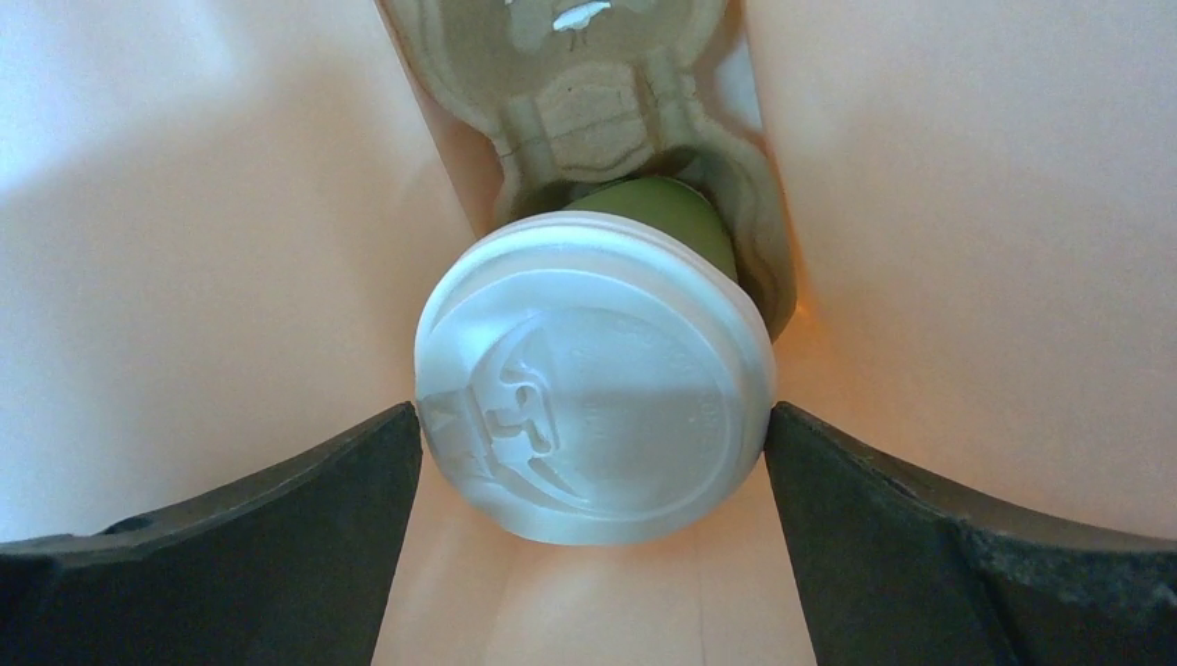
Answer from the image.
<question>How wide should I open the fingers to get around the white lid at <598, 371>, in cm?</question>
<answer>8.2 centimeters</answer>
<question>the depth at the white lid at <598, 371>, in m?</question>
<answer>0.133 meters</answer>
